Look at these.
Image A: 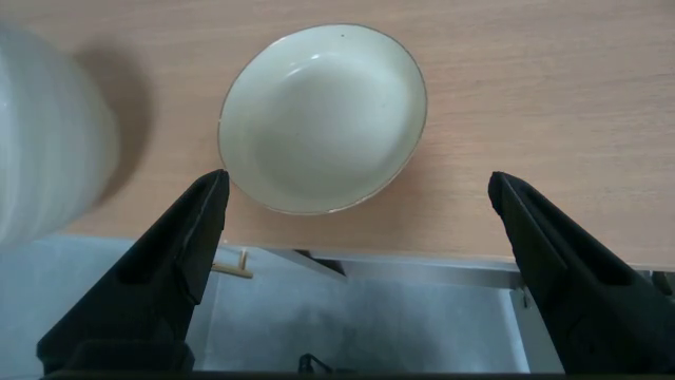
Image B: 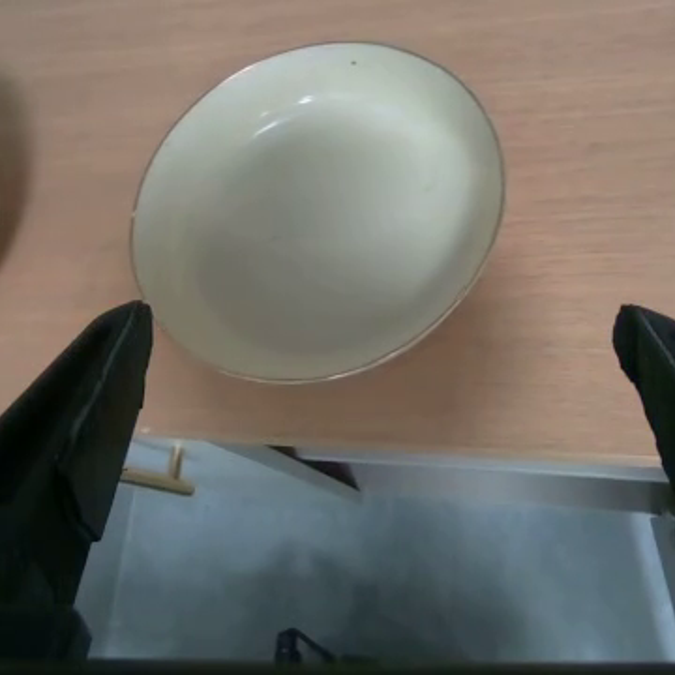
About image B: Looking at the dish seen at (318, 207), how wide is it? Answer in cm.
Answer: 14.1 cm
